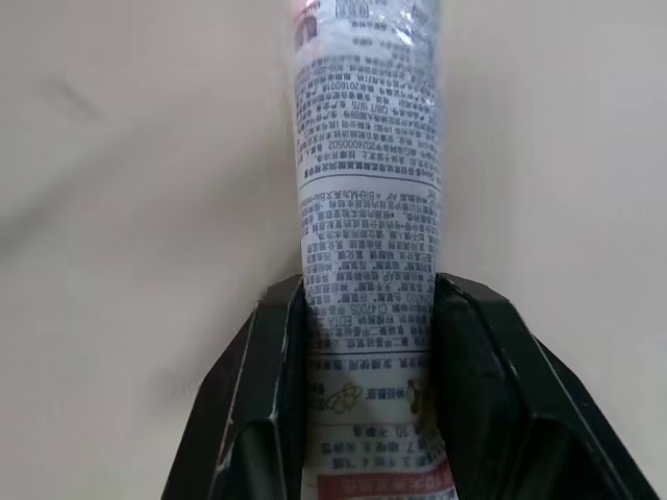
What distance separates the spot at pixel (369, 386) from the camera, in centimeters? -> 7.3 centimeters
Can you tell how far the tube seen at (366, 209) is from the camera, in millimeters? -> 78 millimeters
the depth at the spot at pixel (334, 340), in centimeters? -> 7.5 centimeters
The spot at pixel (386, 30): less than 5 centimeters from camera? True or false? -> false
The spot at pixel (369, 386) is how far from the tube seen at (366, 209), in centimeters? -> 3.2 centimeters
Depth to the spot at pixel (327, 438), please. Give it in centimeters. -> 7.3 centimeters
